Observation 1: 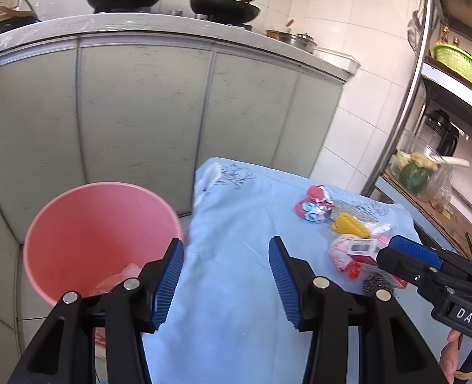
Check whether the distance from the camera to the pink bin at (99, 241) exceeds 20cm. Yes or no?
yes
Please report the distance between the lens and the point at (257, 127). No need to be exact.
around 83cm
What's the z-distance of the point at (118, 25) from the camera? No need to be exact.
around 36cm
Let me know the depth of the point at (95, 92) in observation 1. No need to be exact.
around 44cm
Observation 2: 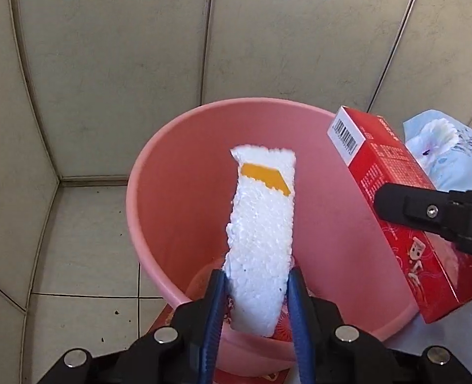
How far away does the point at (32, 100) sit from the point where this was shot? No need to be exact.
around 54cm
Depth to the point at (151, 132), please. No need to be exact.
around 66cm
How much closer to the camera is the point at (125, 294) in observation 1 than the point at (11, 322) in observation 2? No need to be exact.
35cm
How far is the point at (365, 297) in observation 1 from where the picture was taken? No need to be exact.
around 7cm
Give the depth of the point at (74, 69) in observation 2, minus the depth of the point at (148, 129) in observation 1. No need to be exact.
-9cm
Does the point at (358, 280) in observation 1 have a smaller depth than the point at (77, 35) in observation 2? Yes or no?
yes
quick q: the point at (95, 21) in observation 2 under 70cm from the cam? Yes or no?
yes
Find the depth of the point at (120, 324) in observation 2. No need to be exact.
around 56cm
